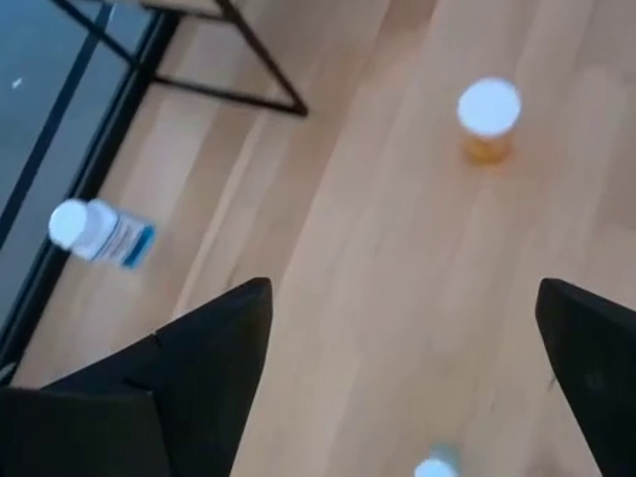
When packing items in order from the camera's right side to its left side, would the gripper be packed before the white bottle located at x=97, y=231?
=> Yes.
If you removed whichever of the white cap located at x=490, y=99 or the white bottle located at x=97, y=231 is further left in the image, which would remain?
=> The white cap.
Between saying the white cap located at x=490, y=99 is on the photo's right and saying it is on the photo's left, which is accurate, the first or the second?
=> The first.
